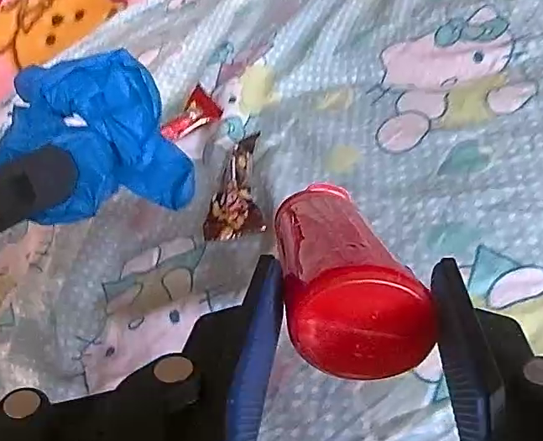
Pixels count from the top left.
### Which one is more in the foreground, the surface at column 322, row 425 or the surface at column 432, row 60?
The surface at column 322, row 425

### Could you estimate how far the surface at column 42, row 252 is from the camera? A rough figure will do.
35 centimeters

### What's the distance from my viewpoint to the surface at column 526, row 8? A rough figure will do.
28 centimeters

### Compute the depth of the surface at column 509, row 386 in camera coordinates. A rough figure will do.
8 centimeters

